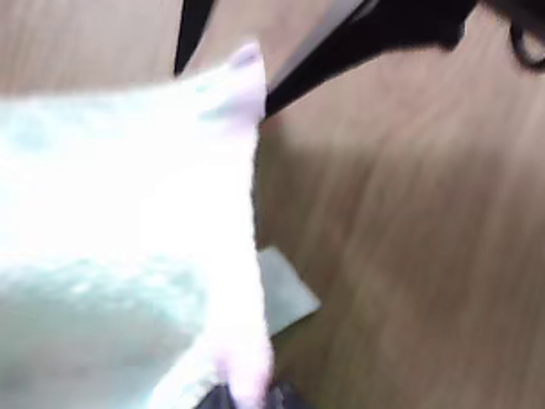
How far is the spot at pixel [309, 397] to the spot at pixel [339, 287]? Use cm. A rough figure will do. Number only. Answer: 4
From where this photo was taken, how far away is the spot at pixel [394, 192]? Use cm. A rough figure will do. Number only. Answer: 30
I'd like to know the distance between the spot at pixel [333, 217] and the spot at pixel [442, 288]. Use cm. A rough figure will do. Number only. Answer: 5
What's the distance from my viewpoint to the spot at pixel [309, 397]? Use cm. A rough figure will do. Number only. Answer: 27
Camera distance of the spot at pixel [333, 217]? Use cm. A rough figure will do. Number only. Answer: 30
